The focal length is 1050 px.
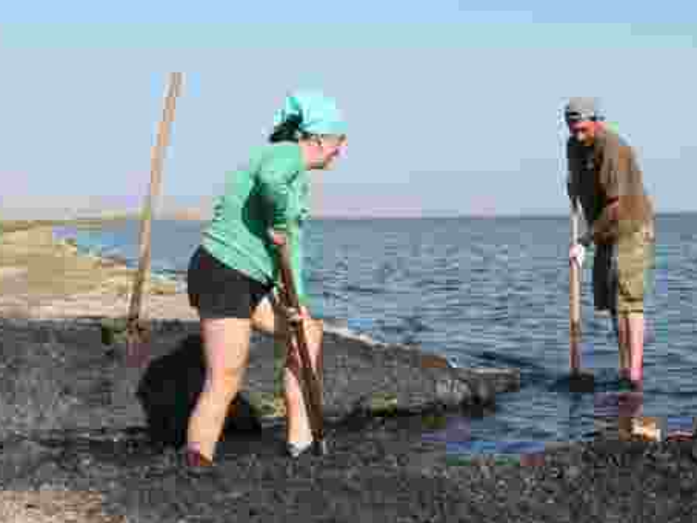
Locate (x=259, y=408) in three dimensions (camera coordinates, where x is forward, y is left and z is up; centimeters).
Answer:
(995, 79, -135)

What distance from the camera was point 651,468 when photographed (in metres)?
5.71

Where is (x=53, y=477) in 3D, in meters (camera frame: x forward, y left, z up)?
(6.89, 1.78, -1.33)

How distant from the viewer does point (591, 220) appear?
1080 centimetres

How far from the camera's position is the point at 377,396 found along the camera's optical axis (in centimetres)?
1033

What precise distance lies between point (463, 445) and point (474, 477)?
2.97m

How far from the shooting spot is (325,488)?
5.81 meters

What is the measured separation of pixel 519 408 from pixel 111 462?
13.7 ft

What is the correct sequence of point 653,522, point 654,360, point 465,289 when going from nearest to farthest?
point 653,522 < point 654,360 < point 465,289

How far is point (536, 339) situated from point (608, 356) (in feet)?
7.20

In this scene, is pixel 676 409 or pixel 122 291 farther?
pixel 122 291

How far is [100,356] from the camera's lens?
34.7 feet

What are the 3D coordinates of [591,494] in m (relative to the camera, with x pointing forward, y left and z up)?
(5.50, -1.29, -1.25)

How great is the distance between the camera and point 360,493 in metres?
5.71

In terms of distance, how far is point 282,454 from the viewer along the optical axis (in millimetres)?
7903

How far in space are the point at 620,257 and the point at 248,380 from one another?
388cm

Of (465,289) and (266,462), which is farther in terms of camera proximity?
(465,289)

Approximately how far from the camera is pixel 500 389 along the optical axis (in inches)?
450

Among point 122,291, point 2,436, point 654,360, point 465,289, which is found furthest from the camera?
point 465,289

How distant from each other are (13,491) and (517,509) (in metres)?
3.11

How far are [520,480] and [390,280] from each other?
28.4 metres

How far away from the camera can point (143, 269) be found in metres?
10.7

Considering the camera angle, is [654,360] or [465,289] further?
[465,289]
